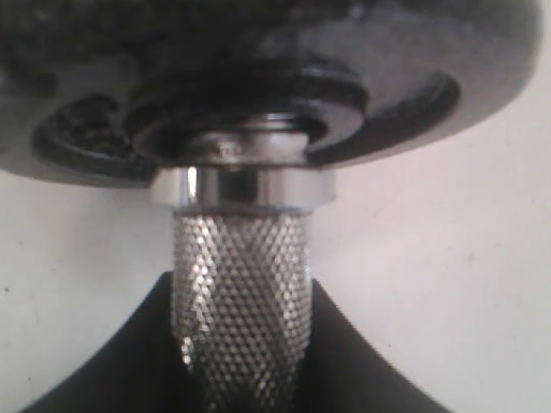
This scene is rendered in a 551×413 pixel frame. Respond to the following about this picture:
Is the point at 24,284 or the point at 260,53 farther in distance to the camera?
the point at 24,284

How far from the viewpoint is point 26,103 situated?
0.064 metres

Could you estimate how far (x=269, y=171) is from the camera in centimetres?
7.8

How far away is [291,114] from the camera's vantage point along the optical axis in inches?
3.01

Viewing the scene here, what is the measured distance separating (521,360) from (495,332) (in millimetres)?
17

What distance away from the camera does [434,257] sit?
0.196m

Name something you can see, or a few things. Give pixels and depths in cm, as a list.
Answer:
- chrome dumbbell bar (241, 276): 8.0 cm
- silver collar (241, 185): 7.7 cm

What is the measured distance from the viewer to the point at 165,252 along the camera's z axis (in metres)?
0.154

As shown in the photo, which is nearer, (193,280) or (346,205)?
(193,280)

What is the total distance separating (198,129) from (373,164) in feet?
0.388

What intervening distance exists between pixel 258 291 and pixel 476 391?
0.153 meters

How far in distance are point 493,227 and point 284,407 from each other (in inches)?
5.98

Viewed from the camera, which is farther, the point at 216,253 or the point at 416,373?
the point at 416,373

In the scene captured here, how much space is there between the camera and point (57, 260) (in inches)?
5.55

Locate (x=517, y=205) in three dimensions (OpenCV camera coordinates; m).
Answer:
(0.094, 0.000, 0.213)

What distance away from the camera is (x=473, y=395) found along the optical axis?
20.1cm

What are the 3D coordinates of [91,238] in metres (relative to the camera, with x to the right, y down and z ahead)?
(-0.051, 0.009, 0.145)

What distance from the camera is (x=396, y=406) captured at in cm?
7.4
